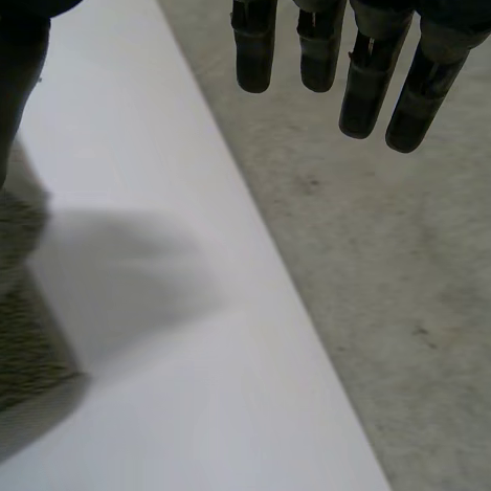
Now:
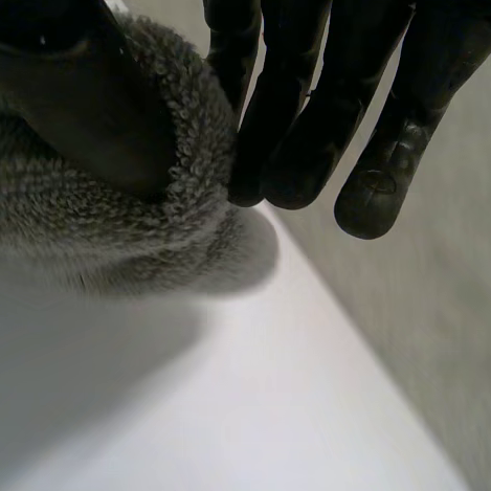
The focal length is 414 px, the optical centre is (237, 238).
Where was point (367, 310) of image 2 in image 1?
[328, 293]
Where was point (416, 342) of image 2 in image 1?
[381, 342]
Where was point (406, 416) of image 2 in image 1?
[353, 432]
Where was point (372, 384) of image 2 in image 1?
[313, 383]
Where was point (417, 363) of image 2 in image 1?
[378, 369]
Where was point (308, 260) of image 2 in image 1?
[266, 221]
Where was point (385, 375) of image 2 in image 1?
[337, 377]
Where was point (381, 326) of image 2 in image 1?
[342, 315]
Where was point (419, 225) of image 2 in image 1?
[407, 192]
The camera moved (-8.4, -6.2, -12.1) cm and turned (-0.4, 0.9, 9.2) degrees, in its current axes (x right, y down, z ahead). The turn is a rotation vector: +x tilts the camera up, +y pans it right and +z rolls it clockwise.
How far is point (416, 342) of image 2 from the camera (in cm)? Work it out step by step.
Match in image 1: (381, 342)
Lens distortion: small
Corrected for the turn = (381, 342) rotated by (0.4, -0.9, -9.2) degrees = (388, 315)
Shift in x = 388 - 416 = -28 px
Pixels from centre = 388 - 237 = 151 px
Depth = (focal length * move right - pixels from centre * move ahead) / shift = (414 * (-8.4) - 151 * (-12.1)) / (-28) = (-3477.6 - (-1827.1)) / (-28) = -1650.5 / (-28) = 58.9 cm
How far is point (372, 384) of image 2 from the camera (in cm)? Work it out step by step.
Match in image 1: (313, 383)
Lens distortion: small
Corrected for the turn = (313, 383) rotated by (0.4, -0.9, -9.2) degrees = (328, 366)
Shift in x = 328 - 372 = -44 px
Pixels from centre = 328 - 237 = 91 px
Depth = (focal length * move right - pixels from centre * move ahead) / shift = (414 * (-8.4) - 91 * (-12.1)) / (-44) = (-3477.6 - (-1101.1)) / (-44) = -2376.5 / (-44) = 54.0 cm
